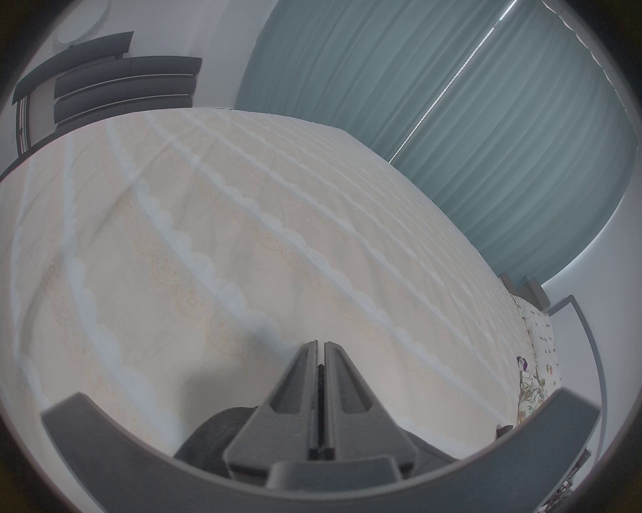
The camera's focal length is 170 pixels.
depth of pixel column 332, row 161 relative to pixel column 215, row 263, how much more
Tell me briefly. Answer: From the camera, pixel column 332, row 161 is more distant than pixel column 215, row 263 by 26cm.
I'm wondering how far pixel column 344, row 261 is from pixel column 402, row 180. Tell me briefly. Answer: Pixel column 402, row 180 and pixel column 344, row 261 are 70cm apart.
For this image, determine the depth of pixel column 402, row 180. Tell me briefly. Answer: From the lens, pixel column 402, row 180 is about 69cm away.
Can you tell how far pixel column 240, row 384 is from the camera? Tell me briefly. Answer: The camera is separated from pixel column 240, row 384 by 8cm.
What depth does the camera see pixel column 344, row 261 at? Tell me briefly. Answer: Looking through the camera, pixel column 344, row 261 is about 17cm away.
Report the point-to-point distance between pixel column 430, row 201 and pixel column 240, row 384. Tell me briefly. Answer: From pixel column 430, row 201 to pixel column 240, row 384 it is 98cm.
